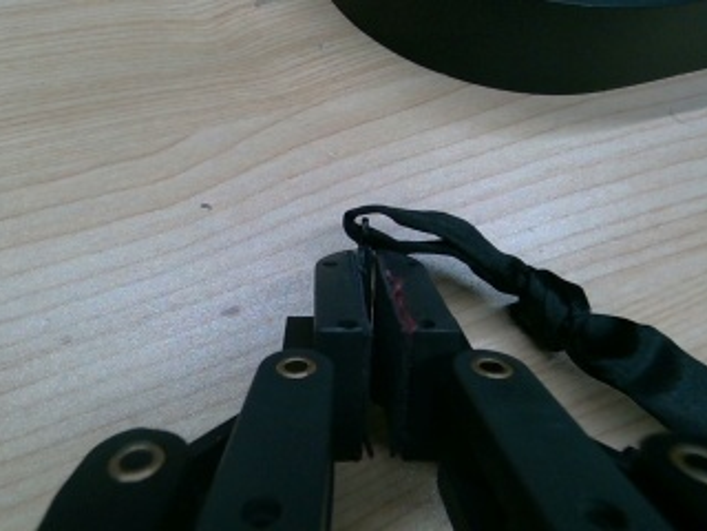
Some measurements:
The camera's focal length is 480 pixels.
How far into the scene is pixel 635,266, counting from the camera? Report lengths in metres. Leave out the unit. 0.129
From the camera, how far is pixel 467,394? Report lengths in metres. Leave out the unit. 0.067
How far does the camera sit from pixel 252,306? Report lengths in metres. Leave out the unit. 0.114
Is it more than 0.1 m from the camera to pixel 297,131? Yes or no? Yes.
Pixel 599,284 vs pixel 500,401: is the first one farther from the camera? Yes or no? Yes.
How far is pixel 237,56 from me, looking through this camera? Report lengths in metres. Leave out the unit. 0.151
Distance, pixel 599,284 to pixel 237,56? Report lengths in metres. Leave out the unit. 0.125
